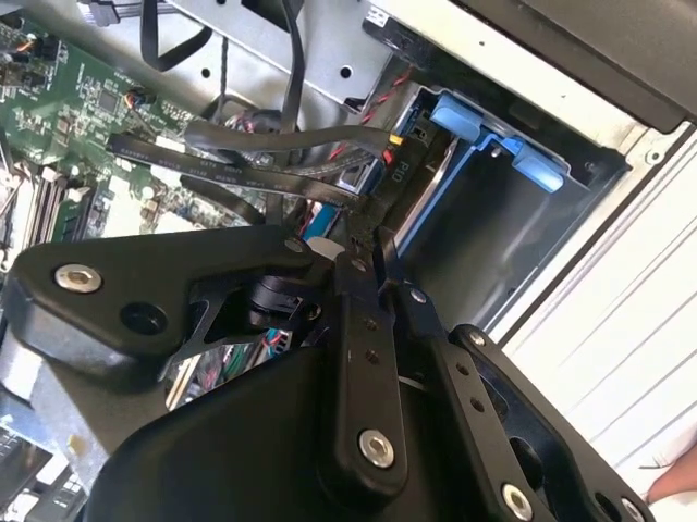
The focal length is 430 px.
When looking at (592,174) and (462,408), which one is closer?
(462,408)

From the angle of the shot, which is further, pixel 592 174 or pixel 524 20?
pixel 592 174

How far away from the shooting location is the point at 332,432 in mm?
65

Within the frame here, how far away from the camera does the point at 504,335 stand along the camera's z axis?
0.516 ft

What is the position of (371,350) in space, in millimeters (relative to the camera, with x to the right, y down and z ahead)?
(5, 18, 85)

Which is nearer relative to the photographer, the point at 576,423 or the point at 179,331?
the point at 179,331

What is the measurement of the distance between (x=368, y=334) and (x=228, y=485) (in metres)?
0.041

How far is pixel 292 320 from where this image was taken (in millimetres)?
111

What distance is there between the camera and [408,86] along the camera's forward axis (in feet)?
0.585

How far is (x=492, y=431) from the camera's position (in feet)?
0.252

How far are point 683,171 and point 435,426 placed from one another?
0.306 meters

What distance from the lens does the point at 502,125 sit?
141 mm

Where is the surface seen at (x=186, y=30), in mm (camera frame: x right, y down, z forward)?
(-102, -146, 271)

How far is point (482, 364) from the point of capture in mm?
107

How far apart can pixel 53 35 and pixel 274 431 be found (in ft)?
1.031

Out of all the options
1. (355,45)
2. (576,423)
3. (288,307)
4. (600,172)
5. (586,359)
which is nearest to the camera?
(288,307)

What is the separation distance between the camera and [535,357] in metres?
0.356

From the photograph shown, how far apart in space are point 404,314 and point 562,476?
5.0 centimetres

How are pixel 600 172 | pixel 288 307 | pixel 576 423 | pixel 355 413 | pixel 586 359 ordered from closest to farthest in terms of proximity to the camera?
pixel 355 413 < pixel 288 307 < pixel 600 172 < pixel 586 359 < pixel 576 423

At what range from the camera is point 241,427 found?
2.59 inches

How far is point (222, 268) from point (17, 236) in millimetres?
330

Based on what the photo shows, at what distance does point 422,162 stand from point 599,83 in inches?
2.19

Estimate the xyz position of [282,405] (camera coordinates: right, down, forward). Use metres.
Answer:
(-0.011, 0.025, 0.073)
